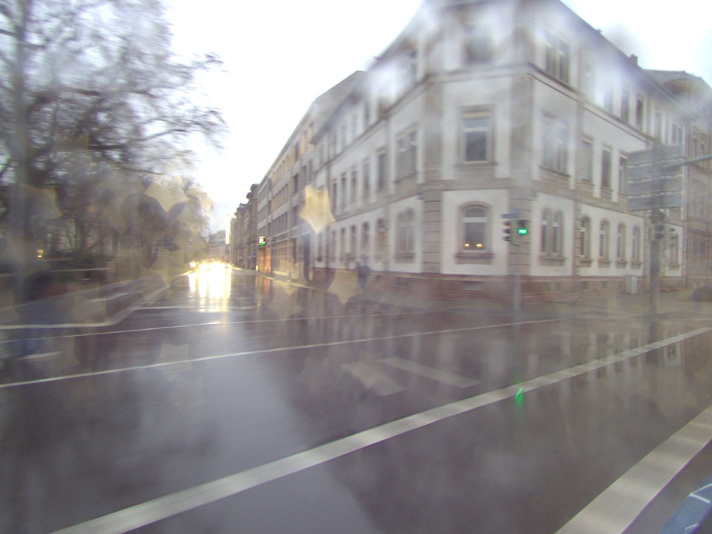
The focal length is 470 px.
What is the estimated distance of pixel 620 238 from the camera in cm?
2642

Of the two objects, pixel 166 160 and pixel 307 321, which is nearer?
pixel 307 321

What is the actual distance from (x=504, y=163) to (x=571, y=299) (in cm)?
619

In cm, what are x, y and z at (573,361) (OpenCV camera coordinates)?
(989, 415, 2217)

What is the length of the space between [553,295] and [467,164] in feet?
21.4

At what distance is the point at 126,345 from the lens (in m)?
7.83

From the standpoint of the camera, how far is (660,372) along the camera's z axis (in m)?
17.4

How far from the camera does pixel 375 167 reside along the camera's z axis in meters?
27.5

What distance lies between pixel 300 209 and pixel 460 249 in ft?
100

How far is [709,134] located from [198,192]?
167 feet

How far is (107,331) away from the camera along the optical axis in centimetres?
929

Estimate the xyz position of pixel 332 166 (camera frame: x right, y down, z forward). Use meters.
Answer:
(-1.95, -7.65, 37.24)

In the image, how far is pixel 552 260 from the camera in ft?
68.1

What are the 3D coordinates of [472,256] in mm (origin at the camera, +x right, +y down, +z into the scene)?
(4798, -411, 19762)

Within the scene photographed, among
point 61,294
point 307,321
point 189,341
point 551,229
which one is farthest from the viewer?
point 551,229

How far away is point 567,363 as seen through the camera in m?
21.5

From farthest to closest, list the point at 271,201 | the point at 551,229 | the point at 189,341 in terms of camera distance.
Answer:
the point at 271,201, the point at 551,229, the point at 189,341

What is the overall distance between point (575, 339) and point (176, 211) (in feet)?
141

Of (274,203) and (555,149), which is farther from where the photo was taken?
(274,203)

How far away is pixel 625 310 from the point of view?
17375 millimetres

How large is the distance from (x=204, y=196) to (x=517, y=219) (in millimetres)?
46395

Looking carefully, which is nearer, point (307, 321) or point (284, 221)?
point (307, 321)

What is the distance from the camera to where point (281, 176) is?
213ft
